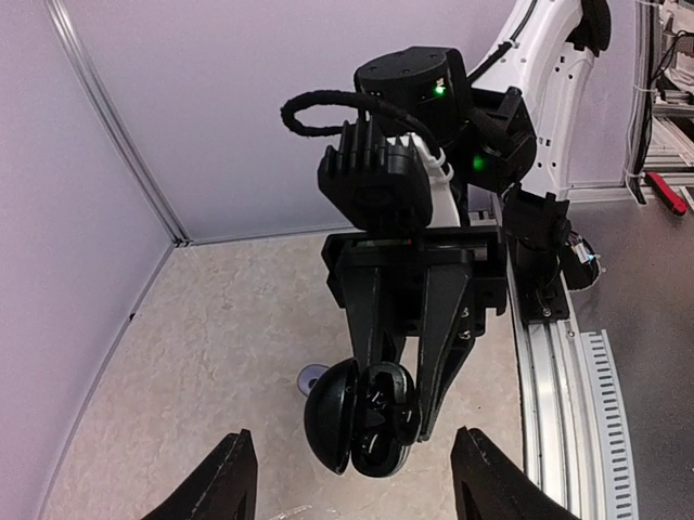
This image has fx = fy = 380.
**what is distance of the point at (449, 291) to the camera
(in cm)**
I'd estimate 16.9 centimetres.

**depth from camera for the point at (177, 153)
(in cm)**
The depth is 74.1 centimetres.

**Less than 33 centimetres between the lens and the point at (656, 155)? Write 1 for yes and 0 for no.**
0

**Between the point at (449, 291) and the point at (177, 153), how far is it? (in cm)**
Roughly 74.4 centimetres.

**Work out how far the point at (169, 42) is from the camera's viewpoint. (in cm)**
Close to 56.4 centimetres.

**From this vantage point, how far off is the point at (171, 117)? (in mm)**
Its depth is about 679 millimetres.

